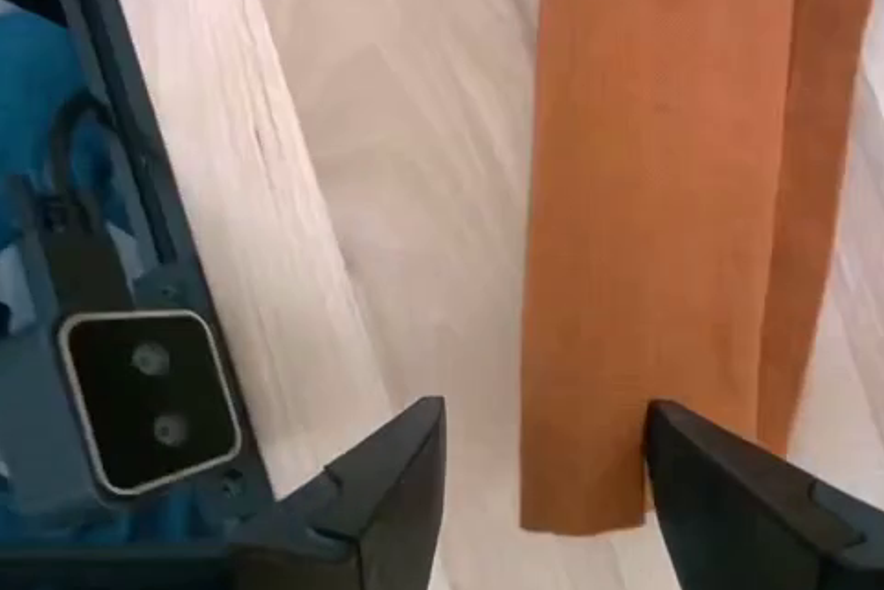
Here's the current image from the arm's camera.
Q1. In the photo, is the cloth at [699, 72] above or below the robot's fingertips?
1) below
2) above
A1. 2) above

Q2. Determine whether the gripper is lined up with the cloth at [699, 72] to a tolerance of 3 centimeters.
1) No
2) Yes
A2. 1) No

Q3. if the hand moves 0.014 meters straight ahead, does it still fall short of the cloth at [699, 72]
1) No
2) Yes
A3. 2) Yes

